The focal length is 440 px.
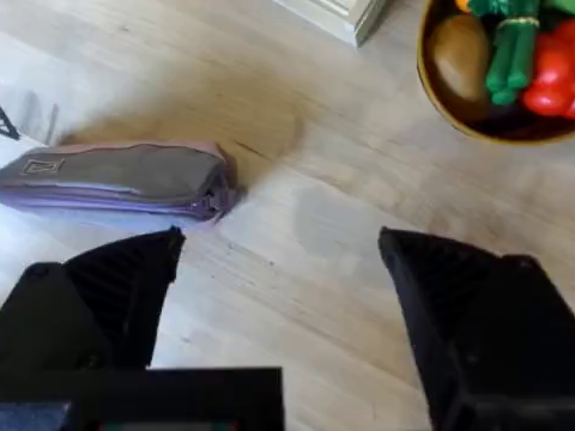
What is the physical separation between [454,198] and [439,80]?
130 millimetres

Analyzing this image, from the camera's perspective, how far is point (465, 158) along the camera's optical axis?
1.272 ft

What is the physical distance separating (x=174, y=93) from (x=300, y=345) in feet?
0.923

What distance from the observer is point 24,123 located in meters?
0.478

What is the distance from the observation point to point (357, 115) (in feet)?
1.321

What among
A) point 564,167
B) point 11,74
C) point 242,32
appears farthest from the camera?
point 11,74

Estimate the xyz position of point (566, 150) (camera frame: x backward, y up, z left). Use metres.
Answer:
(-0.371, 0.055, -0.233)

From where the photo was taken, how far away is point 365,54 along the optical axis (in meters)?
0.396

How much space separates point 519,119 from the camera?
31.4 centimetres

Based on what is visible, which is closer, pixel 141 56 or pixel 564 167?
pixel 564 167

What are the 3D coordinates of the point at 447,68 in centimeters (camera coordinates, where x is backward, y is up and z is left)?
(-29.3, 9.8, -10.6)

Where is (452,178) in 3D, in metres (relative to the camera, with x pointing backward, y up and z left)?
(-0.391, 0.033, -0.146)

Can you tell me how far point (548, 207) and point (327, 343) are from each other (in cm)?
23.1

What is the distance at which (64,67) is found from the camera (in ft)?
1.512

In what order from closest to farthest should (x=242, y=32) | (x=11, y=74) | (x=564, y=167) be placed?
(x=564, y=167) < (x=242, y=32) < (x=11, y=74)

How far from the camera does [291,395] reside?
441mm

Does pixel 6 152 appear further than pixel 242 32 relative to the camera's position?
Yes

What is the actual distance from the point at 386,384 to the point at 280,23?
0.357m

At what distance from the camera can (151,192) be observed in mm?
357

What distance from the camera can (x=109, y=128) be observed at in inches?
17.96

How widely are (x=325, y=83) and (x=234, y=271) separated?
203 millimetres

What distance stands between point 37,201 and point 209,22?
23.1 cm
